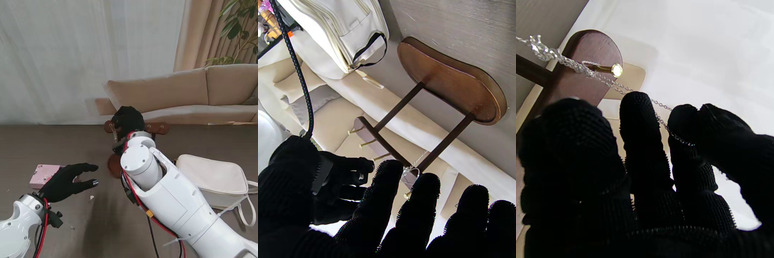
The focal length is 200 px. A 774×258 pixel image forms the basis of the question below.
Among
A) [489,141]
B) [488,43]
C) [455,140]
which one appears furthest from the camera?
[455,140]

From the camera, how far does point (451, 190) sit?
0.488 m

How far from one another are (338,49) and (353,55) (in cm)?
3.0

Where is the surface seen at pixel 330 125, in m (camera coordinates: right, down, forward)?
(-0.177, -0.009, 0.616)

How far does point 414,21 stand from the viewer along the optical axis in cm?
30.3

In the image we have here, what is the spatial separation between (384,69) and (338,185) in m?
0.371

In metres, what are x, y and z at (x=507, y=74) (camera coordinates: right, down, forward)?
(0.144, -0.065, 0.234)

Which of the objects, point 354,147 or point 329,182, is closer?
point 329,182

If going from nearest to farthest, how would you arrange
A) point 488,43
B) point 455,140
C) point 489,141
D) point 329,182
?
point 488,43 → point 329,182 → point 489,141 → point 455,140

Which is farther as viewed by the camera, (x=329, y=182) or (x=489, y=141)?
(x=489, y=141)

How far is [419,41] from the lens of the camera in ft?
1.086

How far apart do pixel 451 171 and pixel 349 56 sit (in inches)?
14.64

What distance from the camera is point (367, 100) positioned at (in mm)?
669

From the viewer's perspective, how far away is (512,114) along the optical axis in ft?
0.918

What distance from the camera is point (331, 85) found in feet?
2.423

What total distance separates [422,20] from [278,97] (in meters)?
0.629

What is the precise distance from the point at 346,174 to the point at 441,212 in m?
0.281

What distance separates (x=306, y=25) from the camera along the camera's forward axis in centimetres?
34.2

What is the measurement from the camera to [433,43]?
12.04 inches

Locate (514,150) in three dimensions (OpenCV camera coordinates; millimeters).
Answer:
(234, 39, 352)

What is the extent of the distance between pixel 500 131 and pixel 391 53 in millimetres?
283

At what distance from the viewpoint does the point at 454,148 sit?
53.5cm
